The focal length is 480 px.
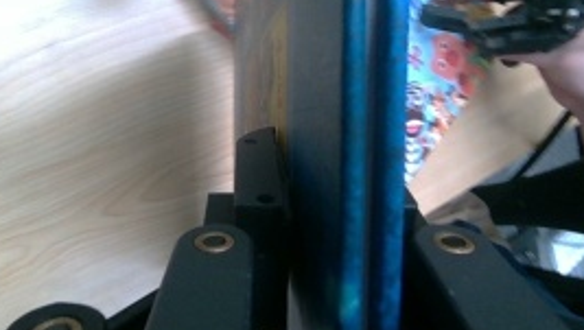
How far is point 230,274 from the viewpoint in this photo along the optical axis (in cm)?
6.8

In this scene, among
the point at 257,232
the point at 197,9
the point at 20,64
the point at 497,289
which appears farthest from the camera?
the point at 197,9

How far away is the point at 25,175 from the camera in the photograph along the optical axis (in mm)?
292

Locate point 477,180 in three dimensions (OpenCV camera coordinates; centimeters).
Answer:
(20.5, 1.7, 54.5)

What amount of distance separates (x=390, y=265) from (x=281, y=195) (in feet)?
0.099

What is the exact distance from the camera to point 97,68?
0.315 m

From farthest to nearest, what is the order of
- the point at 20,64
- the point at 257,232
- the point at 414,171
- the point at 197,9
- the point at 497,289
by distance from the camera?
the point at 414,171 → the point at 197,9 → the point at 20,64 → the point at 257,232 → the point at 497,289

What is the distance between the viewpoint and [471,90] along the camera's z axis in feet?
1.648

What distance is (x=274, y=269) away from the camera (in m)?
0.088

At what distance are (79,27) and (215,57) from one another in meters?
0.100

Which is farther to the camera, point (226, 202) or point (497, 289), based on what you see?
point (226, 202)

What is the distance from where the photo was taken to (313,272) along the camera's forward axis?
7.8cm

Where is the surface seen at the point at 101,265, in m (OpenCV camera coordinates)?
(-0.132, 0.070, 0.320)

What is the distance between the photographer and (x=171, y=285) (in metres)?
0.064

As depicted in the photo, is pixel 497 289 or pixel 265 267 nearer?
pixel 497 289

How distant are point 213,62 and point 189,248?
307 millimetres

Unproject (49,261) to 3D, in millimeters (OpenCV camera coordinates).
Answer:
(-160, 64, 301)

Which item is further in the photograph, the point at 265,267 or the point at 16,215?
the point at 16,215

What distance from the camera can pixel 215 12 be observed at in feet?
1.143

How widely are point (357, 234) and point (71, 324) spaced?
0.040m

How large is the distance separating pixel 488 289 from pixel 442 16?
0.408 m

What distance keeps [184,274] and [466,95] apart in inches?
18.96

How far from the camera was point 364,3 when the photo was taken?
0.205ft
